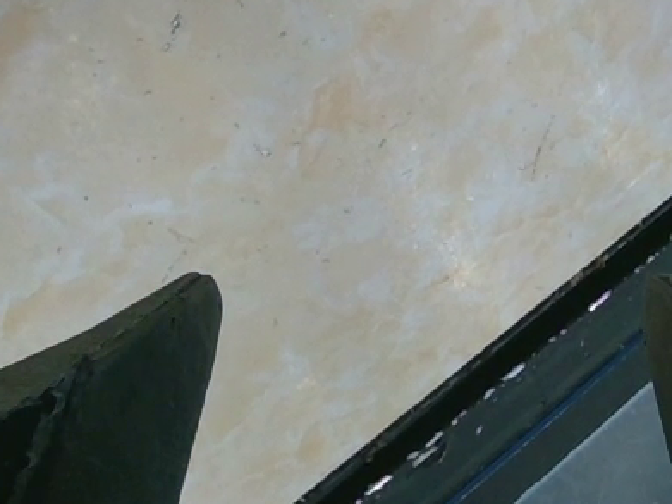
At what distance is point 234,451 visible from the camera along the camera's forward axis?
1.073 feet

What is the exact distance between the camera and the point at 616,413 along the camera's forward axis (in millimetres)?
489

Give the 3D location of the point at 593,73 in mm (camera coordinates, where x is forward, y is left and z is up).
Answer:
(308, -112, 78)

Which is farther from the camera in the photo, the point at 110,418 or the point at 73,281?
the point at 73,281

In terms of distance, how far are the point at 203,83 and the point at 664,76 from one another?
22.5cm

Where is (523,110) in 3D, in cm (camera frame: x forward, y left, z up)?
(29.9, -7.8, 5.9)

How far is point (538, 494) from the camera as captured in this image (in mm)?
492

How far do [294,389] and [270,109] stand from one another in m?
0.132

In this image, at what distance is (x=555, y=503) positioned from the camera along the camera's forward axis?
1.678 ft

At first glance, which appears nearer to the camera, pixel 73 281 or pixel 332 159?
pixel 73 281

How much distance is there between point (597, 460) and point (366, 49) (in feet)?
1.251

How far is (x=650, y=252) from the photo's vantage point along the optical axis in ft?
1.368

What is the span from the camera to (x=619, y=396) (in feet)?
1.562

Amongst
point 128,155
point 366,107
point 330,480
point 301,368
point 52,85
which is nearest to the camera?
point 52,85

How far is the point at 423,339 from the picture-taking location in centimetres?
35.0

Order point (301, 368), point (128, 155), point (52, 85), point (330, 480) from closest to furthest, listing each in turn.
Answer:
1. point (52, 85)
2. point (128, 155)
3. point (301, 368)
4. point (330, 480)

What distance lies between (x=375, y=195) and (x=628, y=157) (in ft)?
0.485

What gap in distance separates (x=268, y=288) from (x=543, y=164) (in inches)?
5.32

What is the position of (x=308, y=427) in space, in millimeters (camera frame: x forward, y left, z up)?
(343, 11, -78)

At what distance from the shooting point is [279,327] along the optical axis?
0.300m

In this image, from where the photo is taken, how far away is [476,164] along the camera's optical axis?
0.304 meters

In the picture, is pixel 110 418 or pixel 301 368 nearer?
pixel 110 418

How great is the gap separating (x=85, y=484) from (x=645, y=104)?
31.4 cm
